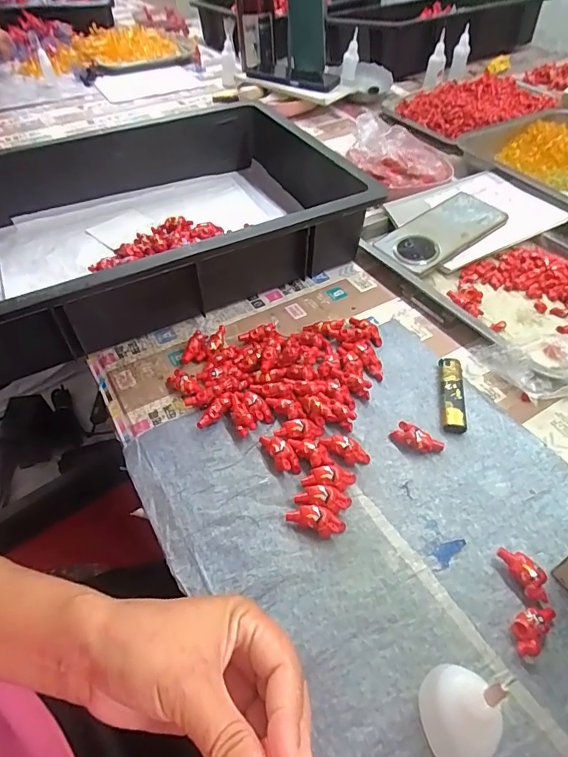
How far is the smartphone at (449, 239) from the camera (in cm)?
56.9
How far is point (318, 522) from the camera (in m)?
0.33
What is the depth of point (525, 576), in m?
0.31
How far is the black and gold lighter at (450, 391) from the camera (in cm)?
42.2
